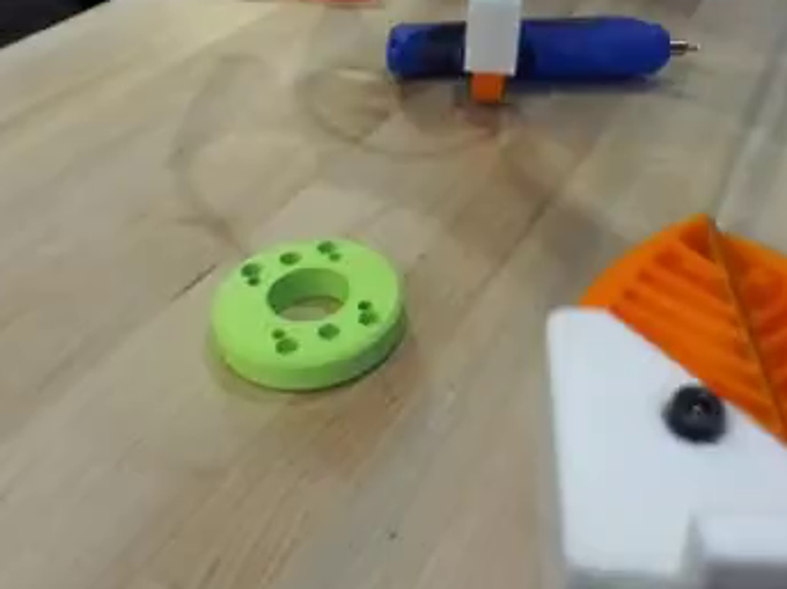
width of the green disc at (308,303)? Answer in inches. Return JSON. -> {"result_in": 3.3}
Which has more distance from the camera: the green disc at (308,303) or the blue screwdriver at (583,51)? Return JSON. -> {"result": "blue screwdriver"}
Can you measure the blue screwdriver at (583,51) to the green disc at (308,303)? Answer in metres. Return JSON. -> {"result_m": 0.284}
